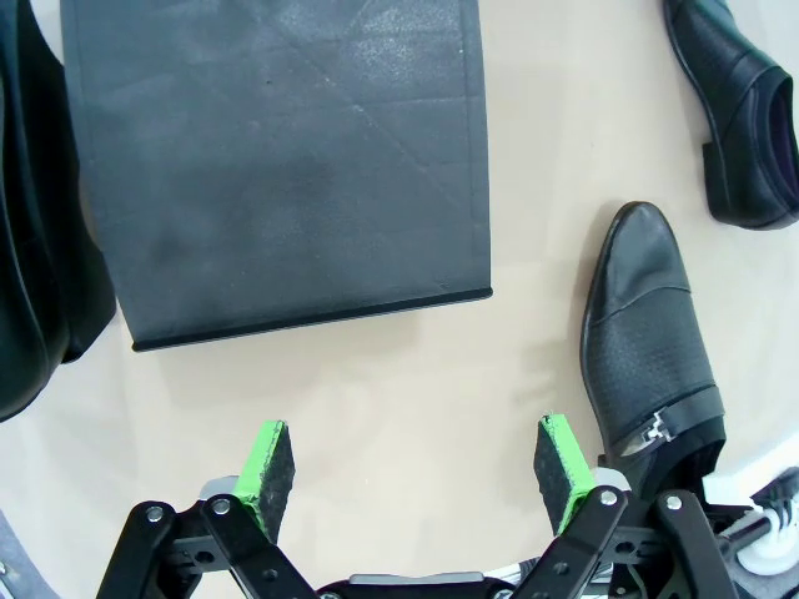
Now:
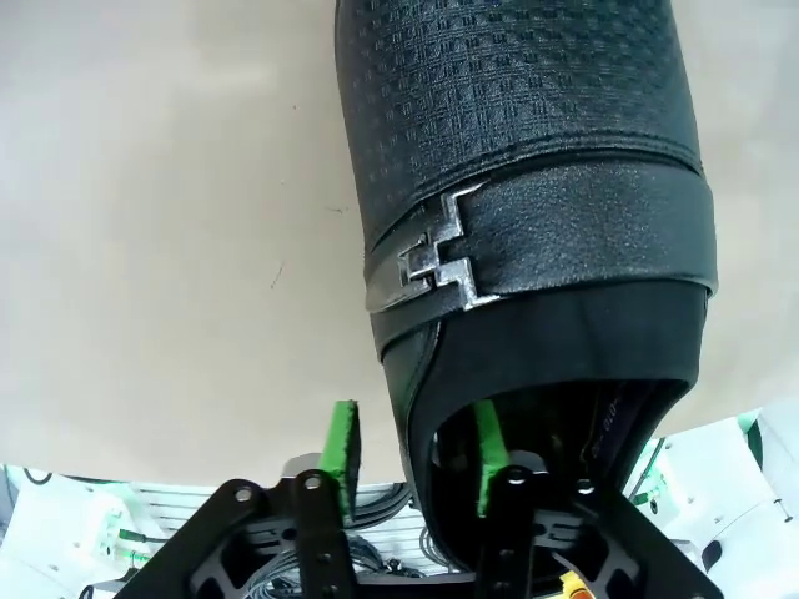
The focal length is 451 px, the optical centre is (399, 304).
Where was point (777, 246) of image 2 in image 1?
[732, 378]
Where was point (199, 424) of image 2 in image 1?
[475, 537]
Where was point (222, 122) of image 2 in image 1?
[518, 391]
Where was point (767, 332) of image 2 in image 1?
[738, 419]
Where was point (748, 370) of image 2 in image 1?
[732, 441]
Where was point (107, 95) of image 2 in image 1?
[464, 381]
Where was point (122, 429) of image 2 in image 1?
[423, 554]
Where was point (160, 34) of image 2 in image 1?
[493, 355]
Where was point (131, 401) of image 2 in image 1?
[438, 533]
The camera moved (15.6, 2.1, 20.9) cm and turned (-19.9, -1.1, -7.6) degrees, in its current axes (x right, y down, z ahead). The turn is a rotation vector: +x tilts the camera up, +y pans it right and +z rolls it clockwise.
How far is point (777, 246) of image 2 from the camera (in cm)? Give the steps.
Same point in image 1: (732, 378)
Lens distortion: too large to triangulate
Depth ≈ 17.6 cm
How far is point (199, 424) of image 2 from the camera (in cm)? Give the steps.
Same point in image 1: (475, 537)
Lens distortion: too large to triangulate
Depth ≈ 20.4 cm
